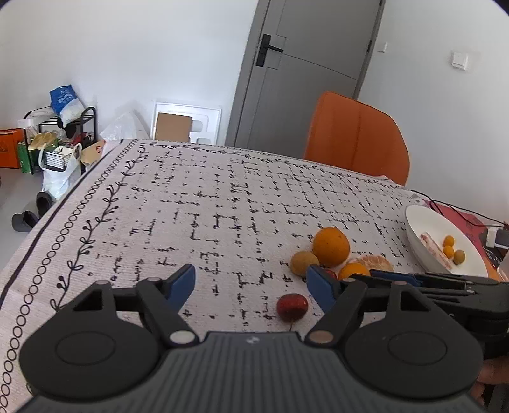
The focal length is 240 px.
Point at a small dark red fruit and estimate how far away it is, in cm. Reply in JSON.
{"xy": [292, 306], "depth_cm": 17.1}
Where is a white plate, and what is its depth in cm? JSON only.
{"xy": [421, 220], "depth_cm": 35.1}
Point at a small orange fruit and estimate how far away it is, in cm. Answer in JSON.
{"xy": [331, 246], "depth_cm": 22.8}
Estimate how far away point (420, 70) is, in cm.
89.4
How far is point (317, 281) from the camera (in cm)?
12.1
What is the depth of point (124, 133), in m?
1.278
